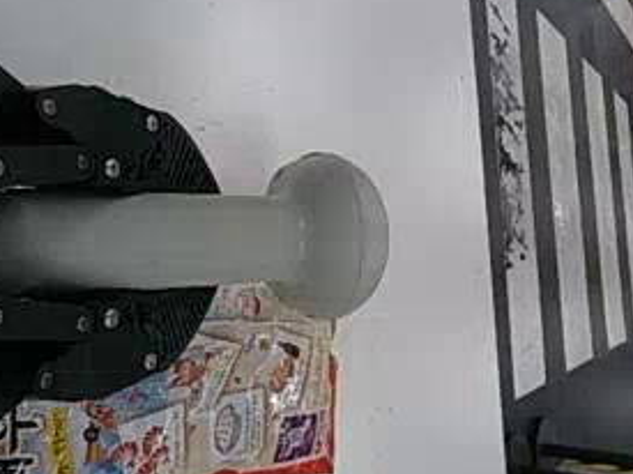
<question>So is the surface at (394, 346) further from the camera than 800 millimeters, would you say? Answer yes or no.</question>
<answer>No</answer>
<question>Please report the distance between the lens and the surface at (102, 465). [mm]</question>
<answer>217 millimeters</answer>
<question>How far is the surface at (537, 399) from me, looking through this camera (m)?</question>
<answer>2.454 meters</answer>
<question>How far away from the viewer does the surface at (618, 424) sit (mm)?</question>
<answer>3458 millimeters</answer>
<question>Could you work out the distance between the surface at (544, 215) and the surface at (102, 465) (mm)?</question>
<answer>2911 millimeters</answer>
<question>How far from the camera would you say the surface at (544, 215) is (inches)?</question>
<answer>108.6 inches</answer>
